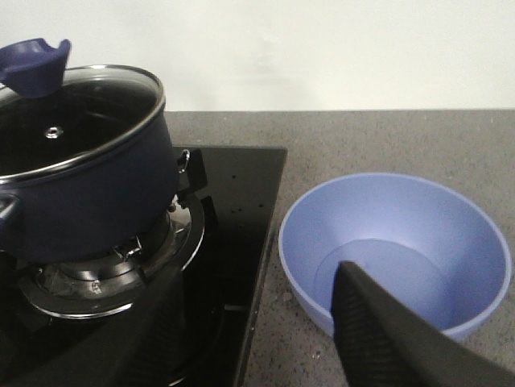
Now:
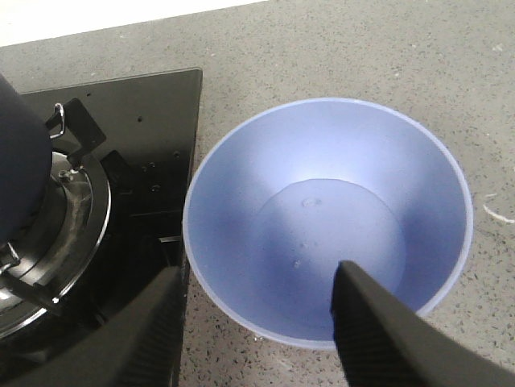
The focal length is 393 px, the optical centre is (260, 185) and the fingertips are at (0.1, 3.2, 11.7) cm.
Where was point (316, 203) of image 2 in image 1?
[376, 257]
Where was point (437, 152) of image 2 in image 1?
[483, 223]
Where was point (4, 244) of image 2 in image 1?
[134, 236]
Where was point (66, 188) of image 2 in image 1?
[170, 217]
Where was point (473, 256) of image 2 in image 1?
[509, 312]
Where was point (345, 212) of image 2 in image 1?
[400, 269]
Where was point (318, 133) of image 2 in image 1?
[384, 201]
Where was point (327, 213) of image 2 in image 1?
[384, 267]
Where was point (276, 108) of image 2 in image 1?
[350, 176]
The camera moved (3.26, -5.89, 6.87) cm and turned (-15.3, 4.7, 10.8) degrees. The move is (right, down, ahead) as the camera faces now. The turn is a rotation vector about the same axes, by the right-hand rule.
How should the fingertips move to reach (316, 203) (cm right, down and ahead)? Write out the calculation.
Same point in image 1: (376, 257)
Lens distortion: small
Without the rotation = (376, 257) rotated by (15.3, -4.7, -10.8) degrees = (342, 132)
Parallax in y = 132 - 203 = -71 px
Pixels from centre = 132 - 185 = -53 px
Depth = (focal length · move down - pixels from centre · move ahead) / parallax = (393 · (-5.89) - (-53) · 6.87) / (-71) = (-2314.77 - (-364.11)) / (-71) = -1950.66 / (-71) = 27.5 cm
Right of the camera = (x - centre x) · depth / focal length = (316 - 260) · 27.5 / 393 = 3.9 cm
Down from the camera = (y - centre y) · depth / focal length = (203 - 185) · 27.5 / 393 = 1.3 cm
Offset = (right, down, depth) - fingertips = (3.9, 1.3, 27.5) - (0.1, 3.2, 11.7) = (3.8, -1.9, 15.8) cm
Between the fingers? no
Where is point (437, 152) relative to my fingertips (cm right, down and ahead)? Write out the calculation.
Same point in image 1: (483, 223)
Lens distortion: small
Without the rotation = (483, 223) rotated by (15.3, -4.7, -10.8) degrees = (440, 79)
Parallax in y = 79 - 152 = -73 px
Pixels from centre = 79 - 185 = -106 px
Depth = (focal length · move down - pixels from centre · move ahead) / parallax = (393 · (-5.89) - (-106) · 6.87) / (-73) = (-2314.77 - (-728.22)) / (-73) = -1586.55 / (-73) = 21.7 cm
Right of the camera = (x - centre x) · depth / focal length = (437 - 260) · 21.7 / 393 = 9.8 cm
Down from the camera = (y - centre y) · depth / focal length = (152 - 185) · 21.7 / 393 = -1.8 cm
Offset = (right, down, depth) - fingertips = (9.8, -1.8, 21.7) - (0.1, 3.2, 11.7) = (9.7, -5.0, 10.0) cm
Between the fingers? no
